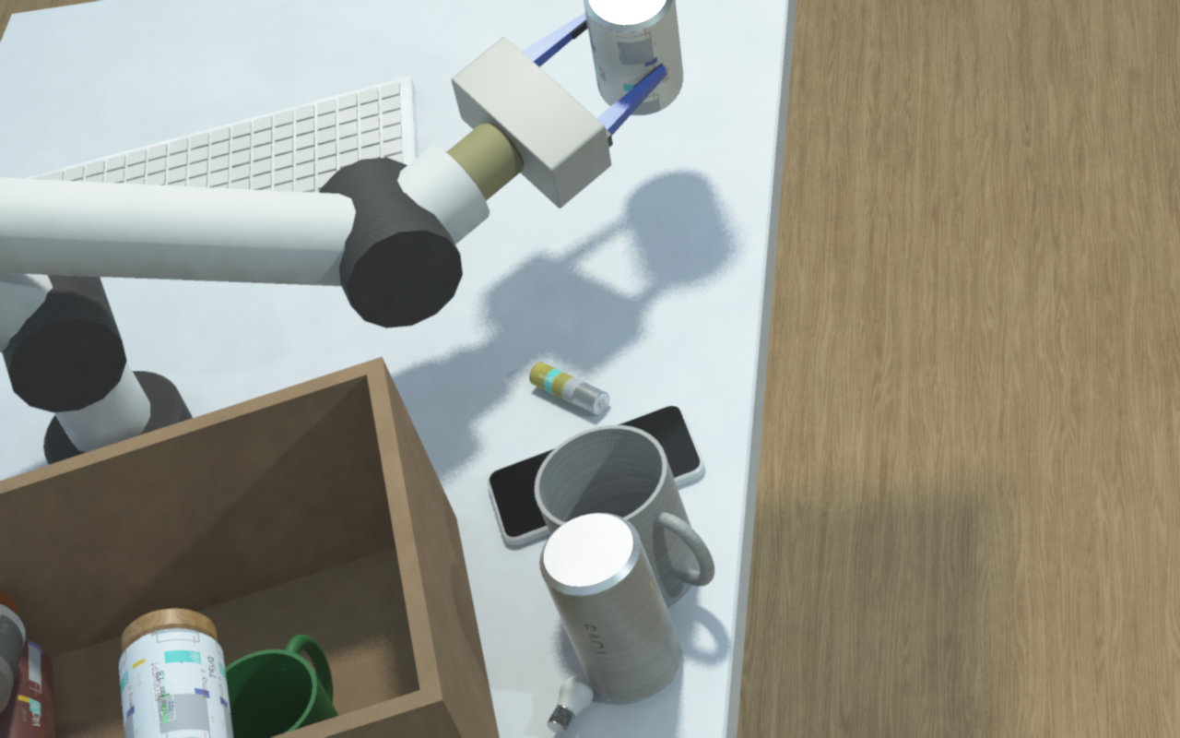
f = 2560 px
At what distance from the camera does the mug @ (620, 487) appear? Around 176cm
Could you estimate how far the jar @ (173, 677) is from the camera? Around 156cm
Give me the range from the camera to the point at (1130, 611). Around 277cm
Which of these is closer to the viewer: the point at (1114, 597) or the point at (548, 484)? The point at (548, 484)
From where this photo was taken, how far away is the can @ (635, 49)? Around 185cm
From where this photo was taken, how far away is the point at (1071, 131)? Around 331cm
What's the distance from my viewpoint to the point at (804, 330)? Around 319cm
